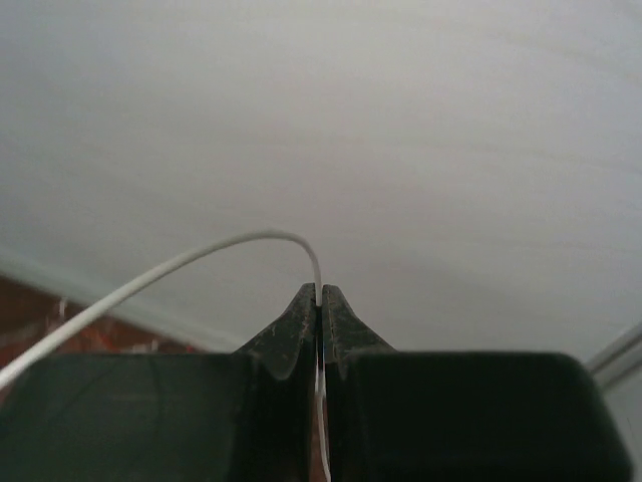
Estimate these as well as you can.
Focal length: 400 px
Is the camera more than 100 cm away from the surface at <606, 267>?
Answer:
no
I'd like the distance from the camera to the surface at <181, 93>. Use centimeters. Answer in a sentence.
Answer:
In this image, the depth of the surface at <181, 93> is roughly 39.7 cm.
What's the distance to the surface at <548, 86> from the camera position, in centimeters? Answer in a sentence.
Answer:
The range from the camera to the surface at <548, 86> is 33.2 cm.
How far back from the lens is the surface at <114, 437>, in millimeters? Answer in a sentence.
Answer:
Looking through the camera, the surface at <114, 437> is about 30 mm away.
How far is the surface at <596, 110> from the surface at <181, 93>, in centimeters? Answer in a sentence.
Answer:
The surface at <181, 93> lies at a distance from the surface at <596, 110> of about 38.7 cm.
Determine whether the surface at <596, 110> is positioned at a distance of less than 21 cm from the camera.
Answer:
no
